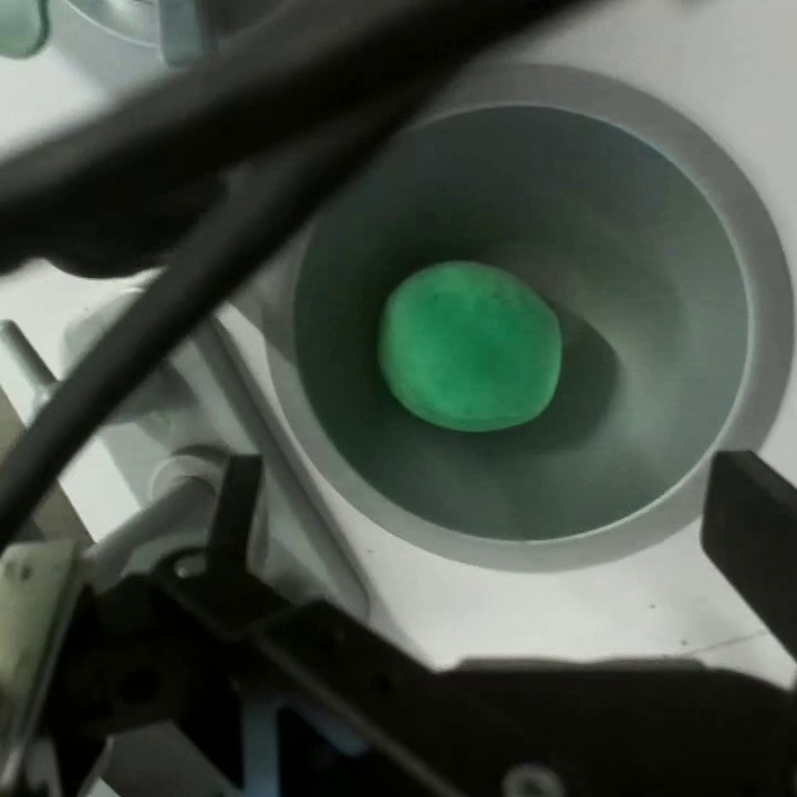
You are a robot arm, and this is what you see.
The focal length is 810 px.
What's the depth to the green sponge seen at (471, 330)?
26.9 centimetres

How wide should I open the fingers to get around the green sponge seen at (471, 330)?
6.2 centimetres

